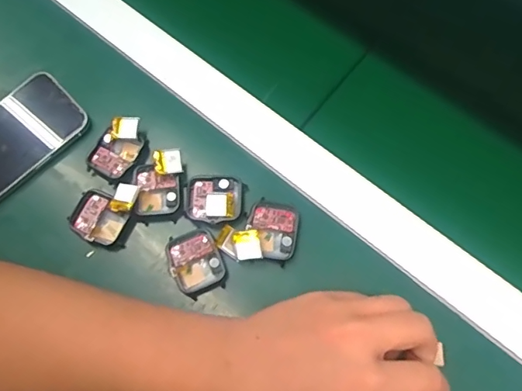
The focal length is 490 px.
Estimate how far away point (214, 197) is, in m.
0.37
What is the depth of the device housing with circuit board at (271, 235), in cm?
36.5
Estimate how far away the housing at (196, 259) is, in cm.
36.7
